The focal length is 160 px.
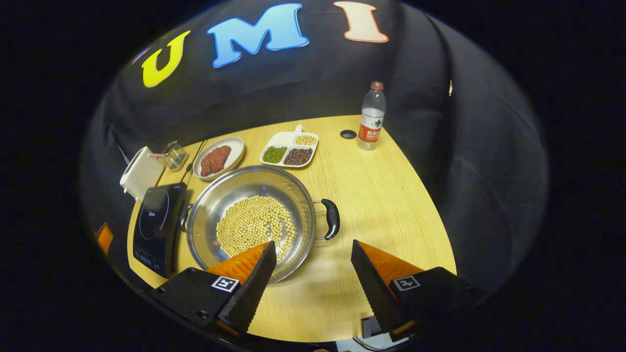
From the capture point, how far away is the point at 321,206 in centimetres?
33.5

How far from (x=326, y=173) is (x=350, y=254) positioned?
0.23m

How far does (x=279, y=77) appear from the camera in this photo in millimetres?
448

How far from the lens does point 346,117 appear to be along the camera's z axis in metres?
0.59

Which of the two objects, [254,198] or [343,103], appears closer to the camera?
[254,198]

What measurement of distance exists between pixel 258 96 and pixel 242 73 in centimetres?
13.6

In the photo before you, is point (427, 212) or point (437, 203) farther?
point (437, 203)

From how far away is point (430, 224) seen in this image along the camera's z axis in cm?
26.2

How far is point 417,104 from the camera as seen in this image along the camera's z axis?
0.52m

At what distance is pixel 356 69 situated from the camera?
430mm

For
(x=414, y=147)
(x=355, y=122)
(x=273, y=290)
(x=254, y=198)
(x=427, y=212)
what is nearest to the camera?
(x=273, y=290)

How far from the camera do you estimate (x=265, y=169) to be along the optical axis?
0.33 metres

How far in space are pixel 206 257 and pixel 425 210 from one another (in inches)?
19.27

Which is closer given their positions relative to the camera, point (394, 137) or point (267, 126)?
point (267, 126)

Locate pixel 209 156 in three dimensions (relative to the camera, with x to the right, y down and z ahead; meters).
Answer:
(-0.376, -0.096, 0.468)

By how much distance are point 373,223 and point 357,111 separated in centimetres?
51.6

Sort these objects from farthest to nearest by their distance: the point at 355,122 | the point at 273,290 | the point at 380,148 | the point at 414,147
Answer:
1. the point at 414,147
2. the point at 355,122
3. the point at 380,148
4. the point at 273,290

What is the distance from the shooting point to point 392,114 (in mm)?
575

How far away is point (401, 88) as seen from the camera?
1.548 ft

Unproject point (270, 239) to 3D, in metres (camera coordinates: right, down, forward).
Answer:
(-0.089, 0.139, 0.294)

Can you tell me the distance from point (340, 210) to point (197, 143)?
74.3 centimetres

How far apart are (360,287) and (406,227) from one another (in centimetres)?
16.3

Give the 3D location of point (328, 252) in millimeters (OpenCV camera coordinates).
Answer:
(27, 154, 265)
